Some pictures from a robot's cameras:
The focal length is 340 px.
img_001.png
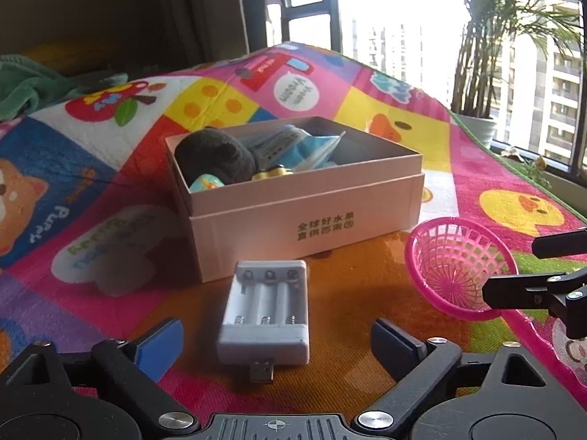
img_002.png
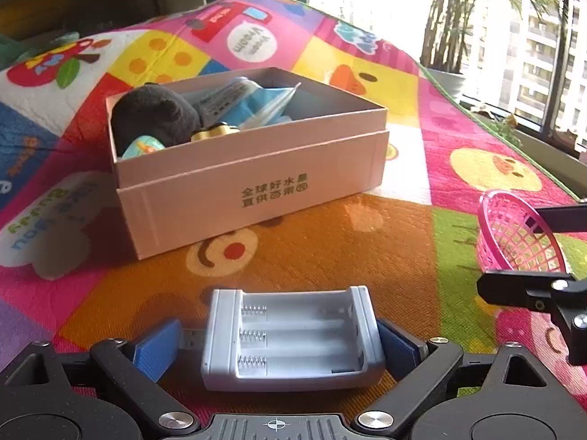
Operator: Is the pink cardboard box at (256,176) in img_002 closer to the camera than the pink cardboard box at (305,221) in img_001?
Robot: yep
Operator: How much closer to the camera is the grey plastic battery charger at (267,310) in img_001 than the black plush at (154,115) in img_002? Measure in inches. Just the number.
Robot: 1.6
